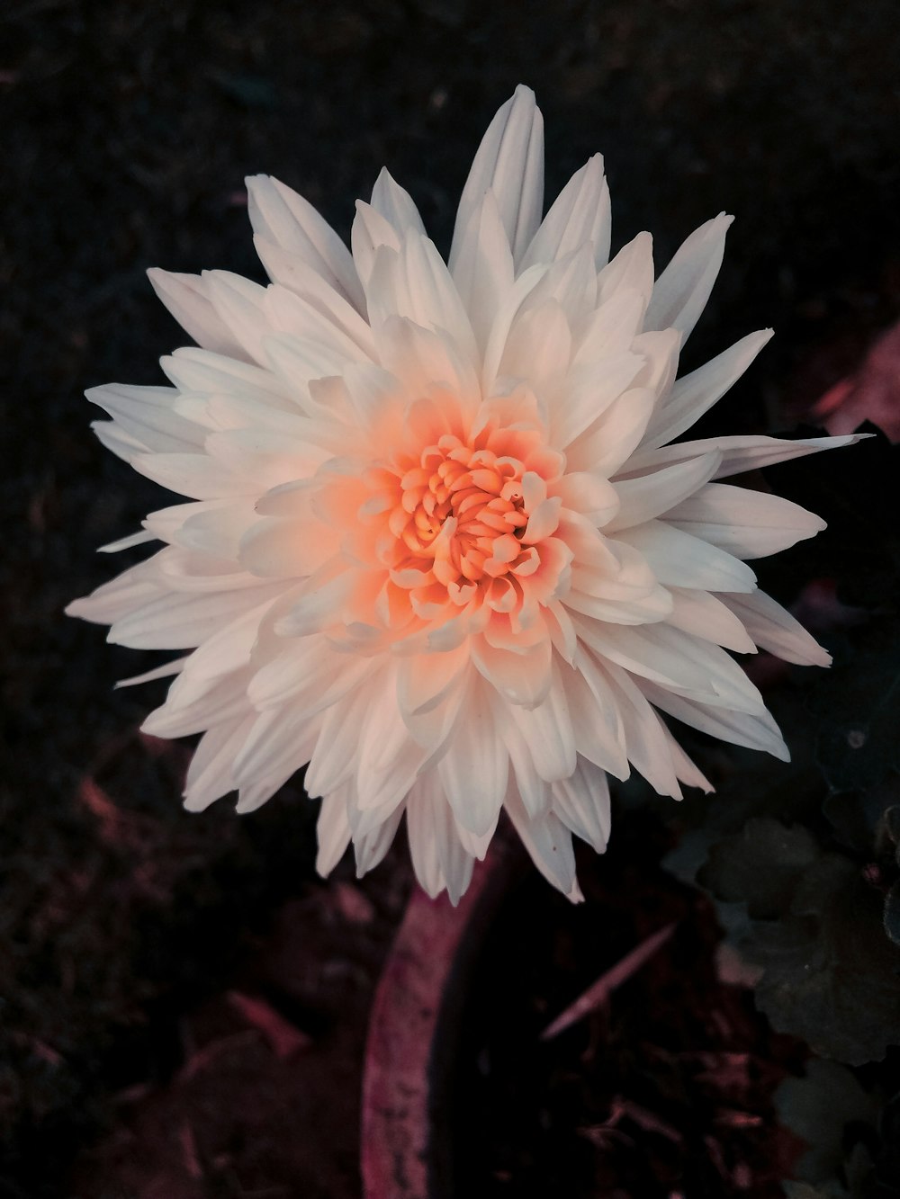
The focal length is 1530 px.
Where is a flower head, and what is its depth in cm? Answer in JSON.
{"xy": [453, 519], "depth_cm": 23.6}
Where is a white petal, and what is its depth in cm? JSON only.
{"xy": [738, 452], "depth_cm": 23.5}
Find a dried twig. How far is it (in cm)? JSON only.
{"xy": [608, 982], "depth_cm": 33.4}
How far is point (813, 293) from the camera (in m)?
0.440
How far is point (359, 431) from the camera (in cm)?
23.8
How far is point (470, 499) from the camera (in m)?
0.241
